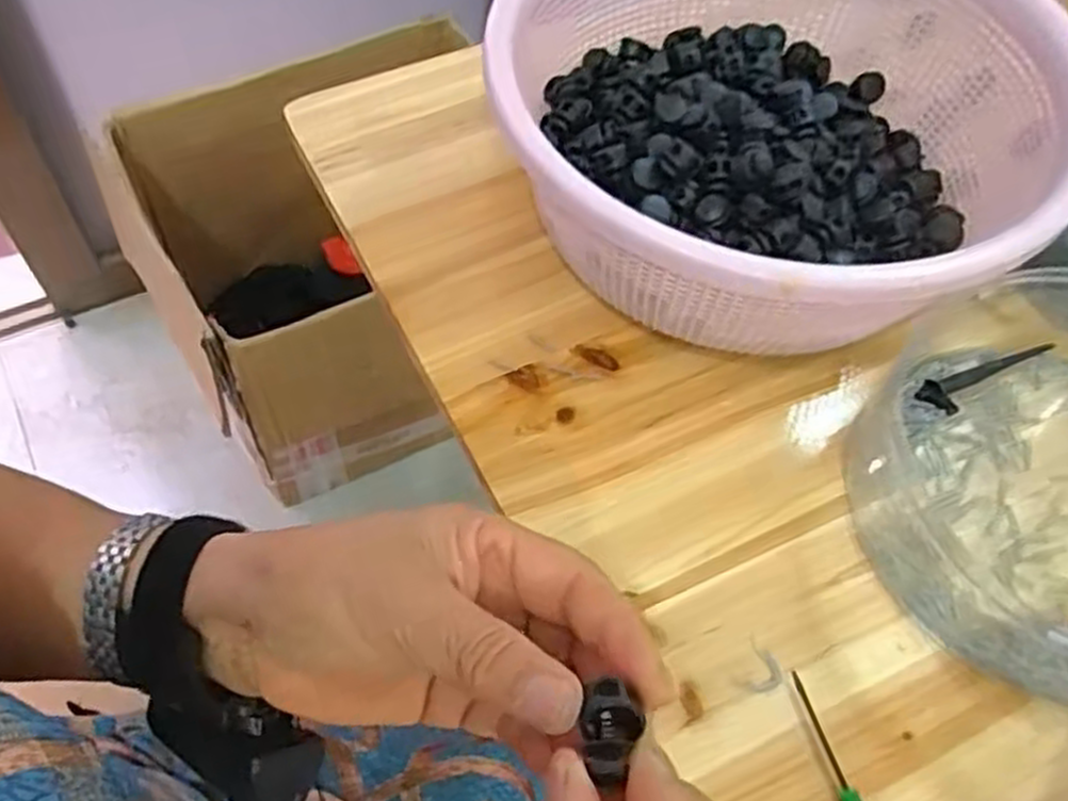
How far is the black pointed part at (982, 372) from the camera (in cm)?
42.6
